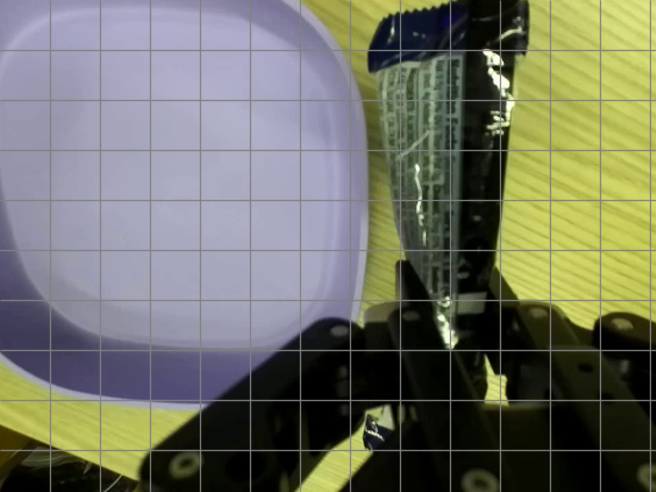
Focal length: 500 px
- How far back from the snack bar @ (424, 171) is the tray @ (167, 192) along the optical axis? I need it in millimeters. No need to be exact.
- I'd say 93 millimetres.
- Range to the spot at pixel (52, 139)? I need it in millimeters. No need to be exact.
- Looks like 229 millimetres.
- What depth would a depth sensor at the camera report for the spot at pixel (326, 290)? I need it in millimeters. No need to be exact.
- 237 millimetres.
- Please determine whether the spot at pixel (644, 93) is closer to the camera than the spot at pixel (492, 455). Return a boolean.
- False
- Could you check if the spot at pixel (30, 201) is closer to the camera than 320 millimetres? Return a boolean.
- True
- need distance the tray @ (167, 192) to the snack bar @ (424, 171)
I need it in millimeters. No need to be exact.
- About 137 millimetres.
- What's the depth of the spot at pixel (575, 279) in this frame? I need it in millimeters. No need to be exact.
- Its depth is about 224 millimetres.
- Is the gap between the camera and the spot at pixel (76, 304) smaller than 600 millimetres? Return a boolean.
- True
